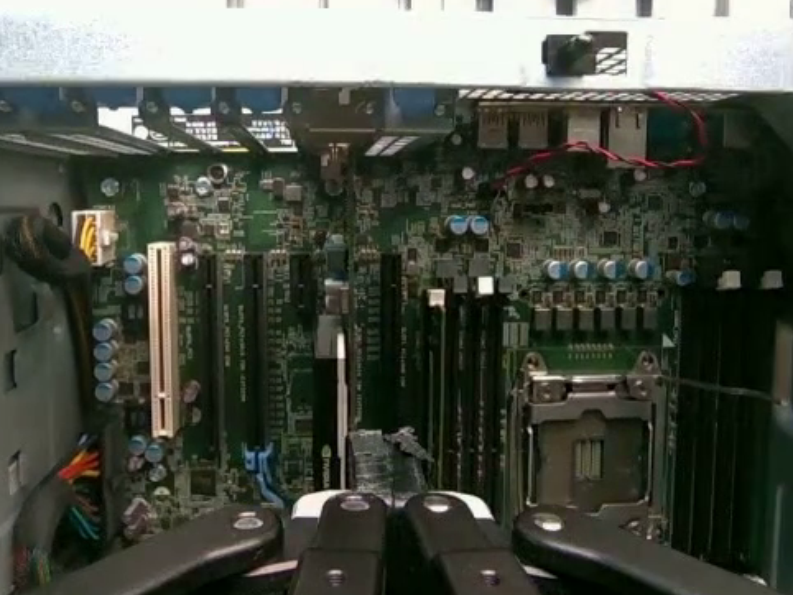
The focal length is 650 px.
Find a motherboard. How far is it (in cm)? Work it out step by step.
Position in the image: (459, 301)
Opposite edges: (96, 325), (679, 322)
Apparent size = √((679 - 96)² + (325 - 322)²) = 583 px
Real size ≈ 27.0 cm
Depth = focal length · real size / apparent size = 650 · 27.0 / 583 = 30.1 cm
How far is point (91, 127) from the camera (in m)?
0.18
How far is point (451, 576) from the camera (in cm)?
8.4
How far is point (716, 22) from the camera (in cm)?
14.7
